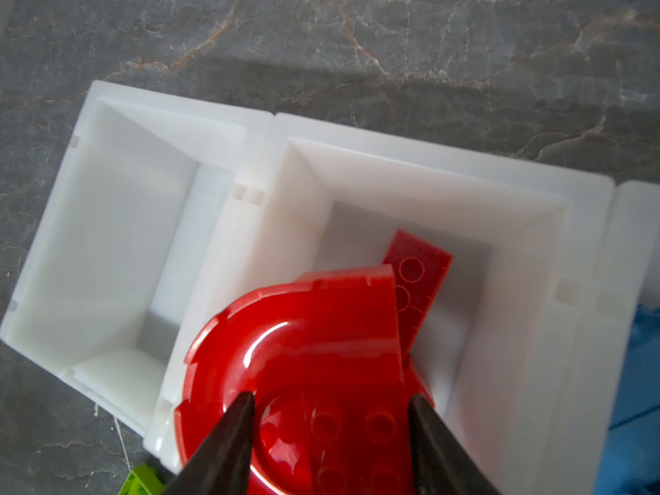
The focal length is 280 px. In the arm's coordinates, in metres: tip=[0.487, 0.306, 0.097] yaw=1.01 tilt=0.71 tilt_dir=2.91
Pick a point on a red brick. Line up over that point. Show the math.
Red brick: at (420, 265)
Spot straight below the gripper: (330, 405)
Offset right in the picture: about 0.034 m
Offset up in the picture: about 0.051 m
Picture right, in the arm's axes = (cos(yaw), sin(yaw)) = (cos(1.01), sin(1.01)) = (0.532, 0.847)
Picture up, in the arm's axes = (-sin(yaw), cos(yaw)) = (-0.847, 0.532)
Move = offset right * picture right + offset up * picture up = 0.034 * (0.532, 0.847) + 0.051 * (-0.847, 0.532) = (-0.025, 0.056) m
Goal = tip + move = (0.487, 0.306) + (-0.025, 0.056) = (0.462, 0.362) m
Distance to move = sqrt((-0.025)^2 + 0.056^2) = 0.061 m
Lined up before the move (within 0.02 m)? 0.061 >= 0.02, so no
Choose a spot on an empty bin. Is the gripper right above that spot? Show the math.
Empty bin: at (124, 223)
Spot straight below the gripper: (330, 405)
Offset right in the picture: about -0.149 m
Offset up in the picture: about 0.083 m
Picture right, in the arm's axes = (cos(yaw), sin(yaw)) = (cos(1.01), sin(1.01)) = (0.532, 0.847)
Picture up, in the arm's axes = (-sin(yaw), cos(yaw)) = (-0.847, 0.532)
Move = offset right * picture right + offset up * picture up = -0.149 * (0.532, 0.847) + 0.083 * (-0.847, 0.532) = (-0.150, -0.082) m
Goal = tip + move = (0.487, 0.306) + (-0.150, -0.082) = (0.337, 0.224) m
Distance to move = sqrt((-0.150)^2 + (-0.082)^2) = 0.171 m
Lined up (within 0.02 m)? 0.171 >= 0.02, so no
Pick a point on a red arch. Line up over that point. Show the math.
Red arch: at (295, 334)
Spot straight below the gripper: (330, 405)
Offset right in the picture: about -0.007 m
Offset up in the picture: about 0.024 m
Picture right, in the arm's axes = (cos(yaw), sin(yaw)) = (cos(1.01), sin(1.01)) = (0.532, 0.847)
Picture up, in the arm's axes = (-sin(yaw), cos(yaw)) = (-0.847, 0.532)
Move = offset right * picture right + offset up * picture up = -0.007 * (0.532, 0.847) + 0.024 * (-0.847, 0.532) = (-0.024, 0.007) m
Goal = tip + move = (0.487, 0.306) + (-0.024, 0.007) = (0.463, 0.313) m
Distance to move = sqrt((-0.024)^2 + 0.007^2) = 0.025 m
Lined up before the move (within 0.02 m)? 0.025 >= 0.02, so no
